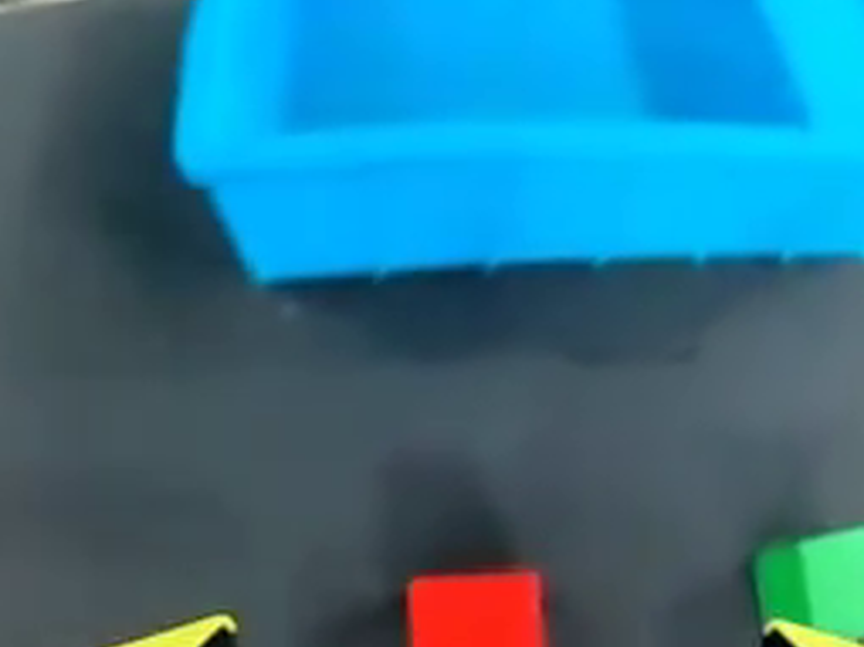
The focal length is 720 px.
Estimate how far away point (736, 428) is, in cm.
21.3
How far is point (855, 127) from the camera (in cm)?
23.2
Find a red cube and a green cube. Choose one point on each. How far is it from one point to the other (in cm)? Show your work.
Red cube: pixel (476, 638), depth ≈ 15.7 cm
Green cube: pixel (831, 580), depth ≈ 17.0 cm
Offset in the image plane ≈ 9.4 cm
Depth offset = 17.0 - 15.7 = 1.3 cm
Straight-line distance = sqrt(offset in the image plane^2 + depth offset^2) = sqrt(9.4^2 + 1.3^2) = 9.5 cm
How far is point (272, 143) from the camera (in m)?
0.151
